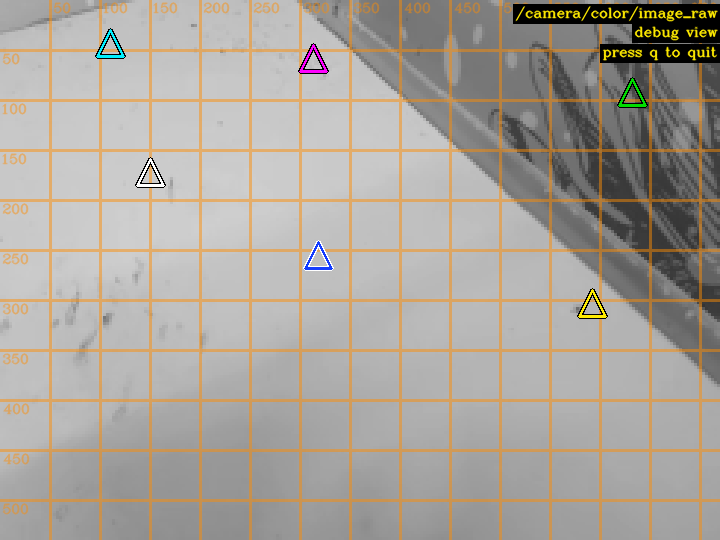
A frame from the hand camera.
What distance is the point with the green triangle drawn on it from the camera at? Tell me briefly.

I'd estimate 30.8 cm.

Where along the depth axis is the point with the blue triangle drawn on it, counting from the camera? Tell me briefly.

It's 25.6 cm away.

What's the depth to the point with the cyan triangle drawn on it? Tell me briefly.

The depth is 35.6 cm.

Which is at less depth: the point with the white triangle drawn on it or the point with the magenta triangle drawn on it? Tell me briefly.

The point with the white triangle drawn on it.

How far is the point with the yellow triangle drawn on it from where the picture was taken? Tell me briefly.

I'd say 25.1 cm.

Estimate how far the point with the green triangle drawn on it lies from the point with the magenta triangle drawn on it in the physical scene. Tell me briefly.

My estimate is 16.8 cm.

